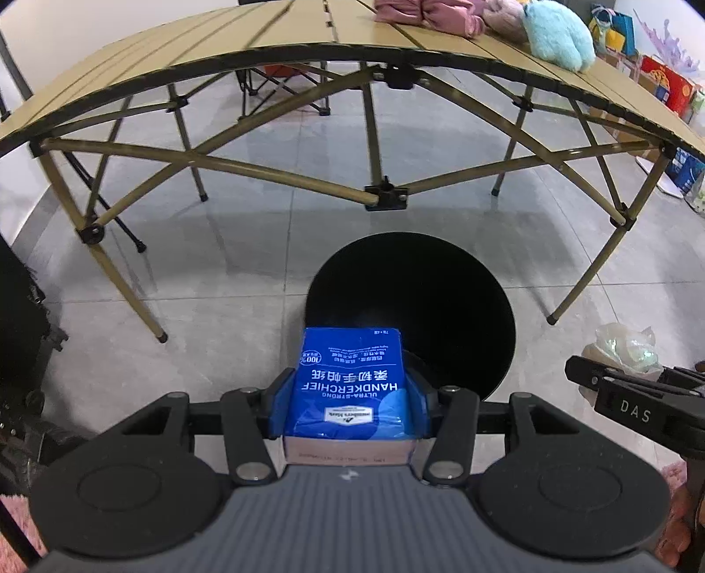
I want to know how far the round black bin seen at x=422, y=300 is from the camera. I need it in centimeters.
43.5

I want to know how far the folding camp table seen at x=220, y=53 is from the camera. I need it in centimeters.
16.4

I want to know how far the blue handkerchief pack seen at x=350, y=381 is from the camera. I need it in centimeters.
13.4

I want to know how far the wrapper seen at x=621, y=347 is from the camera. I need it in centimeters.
16.0

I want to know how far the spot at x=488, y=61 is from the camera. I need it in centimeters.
16.8

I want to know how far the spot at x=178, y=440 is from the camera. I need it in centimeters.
6.7

